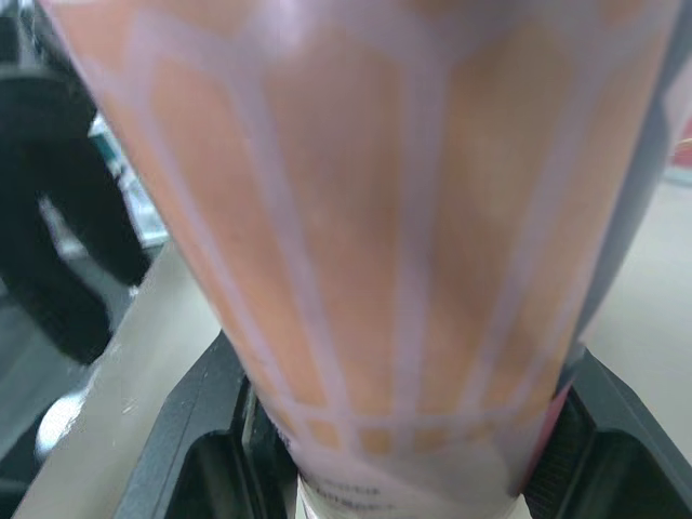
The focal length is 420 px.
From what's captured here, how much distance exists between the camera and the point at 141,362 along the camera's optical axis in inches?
7.66

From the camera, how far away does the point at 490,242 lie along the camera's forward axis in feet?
0.13

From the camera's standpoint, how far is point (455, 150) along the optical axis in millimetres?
35

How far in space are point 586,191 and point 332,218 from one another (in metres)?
0.02

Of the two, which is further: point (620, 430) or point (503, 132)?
point (620, 430)

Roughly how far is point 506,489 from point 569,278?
0.118 ft

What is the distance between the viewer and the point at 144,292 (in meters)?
0.23

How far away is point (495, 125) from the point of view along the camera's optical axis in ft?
0.11

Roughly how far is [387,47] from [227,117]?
14mm

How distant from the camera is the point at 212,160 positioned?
3.7 centimetres

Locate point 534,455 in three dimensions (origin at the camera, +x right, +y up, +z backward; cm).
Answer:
(2.8, -2.9, -6.2)

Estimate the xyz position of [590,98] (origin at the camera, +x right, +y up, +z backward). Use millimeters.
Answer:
(20, 13, -34)

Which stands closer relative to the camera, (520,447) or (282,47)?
(282,47)

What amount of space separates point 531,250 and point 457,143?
0.55 inches

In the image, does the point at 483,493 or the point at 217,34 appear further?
the point at 483,493

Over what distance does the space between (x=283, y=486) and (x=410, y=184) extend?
0.05 metres

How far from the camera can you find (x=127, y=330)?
0.21 m

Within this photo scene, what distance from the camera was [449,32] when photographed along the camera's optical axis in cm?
3.0

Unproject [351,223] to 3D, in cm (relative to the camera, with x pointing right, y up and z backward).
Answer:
(0.0, 0.3, -3.8)

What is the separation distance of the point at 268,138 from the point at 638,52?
0.099 ft

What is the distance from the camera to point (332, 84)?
3.2cm
